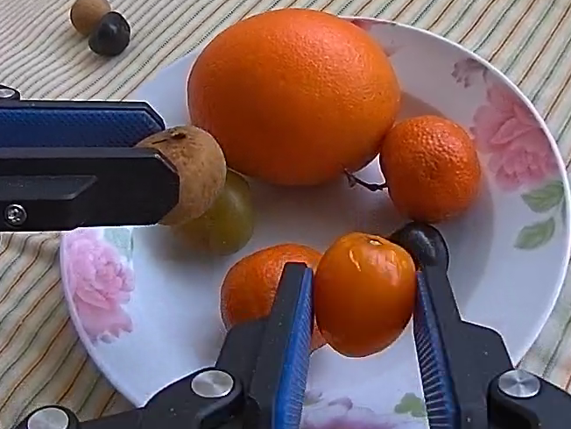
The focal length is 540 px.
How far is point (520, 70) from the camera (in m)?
0.251
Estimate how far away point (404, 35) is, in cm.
22.7
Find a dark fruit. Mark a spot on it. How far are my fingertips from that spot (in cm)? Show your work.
Where the fingertips would meet: pixel (360, 296), depth ≈ 12.9 cm
Dark fruit: pixel (429, 249), depth ≈ 17.1 cm
Ahead = object depth - fingertip depth = 17.1 - 12.9 = 4.2 cm
Right of the fingertips ≈ 2.3 cm
Down from the fingertips ≈ -0.4 cm
Distance = sqrt(ahead^2 + right^2 + down^2) = sqrt(4.2^2 + 2.3^2 + (-0.4)^2) = 4.8 cm
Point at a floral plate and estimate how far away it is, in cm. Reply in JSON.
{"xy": [142, 296], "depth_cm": 17.2}
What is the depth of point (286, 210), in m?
0.207
